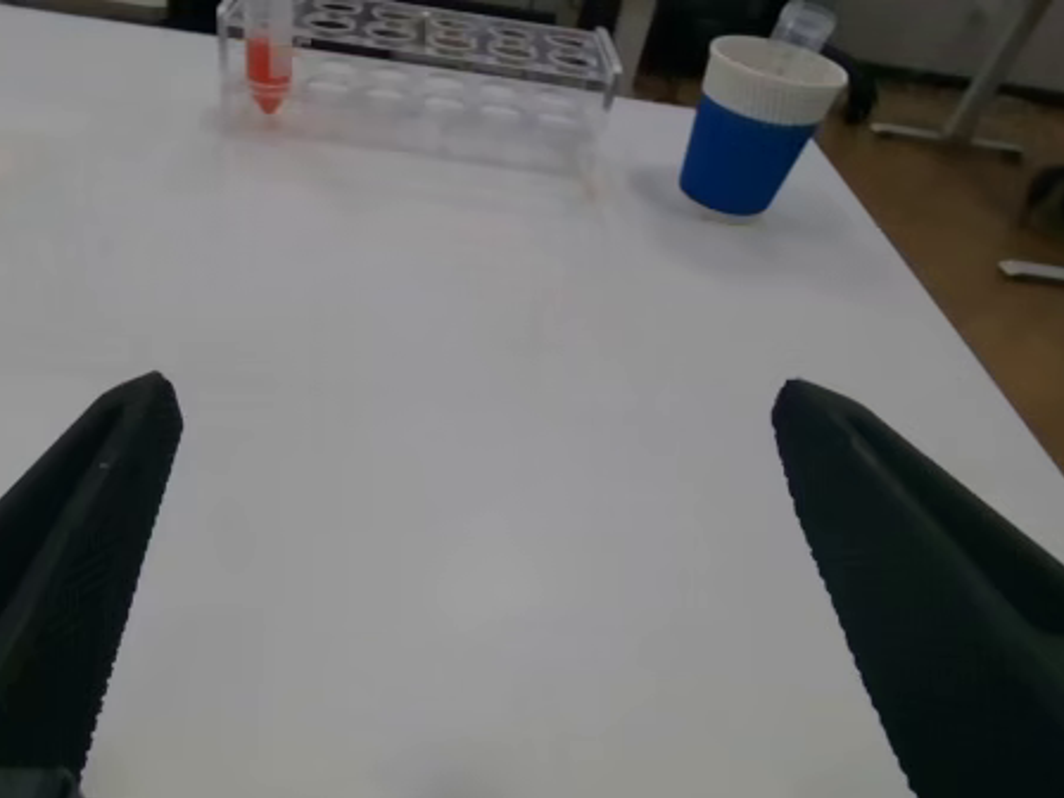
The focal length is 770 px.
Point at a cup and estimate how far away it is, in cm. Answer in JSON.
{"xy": [775, 84], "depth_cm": 41.6}
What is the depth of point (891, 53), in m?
3.18
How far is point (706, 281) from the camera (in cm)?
43.5
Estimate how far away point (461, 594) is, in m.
0.27
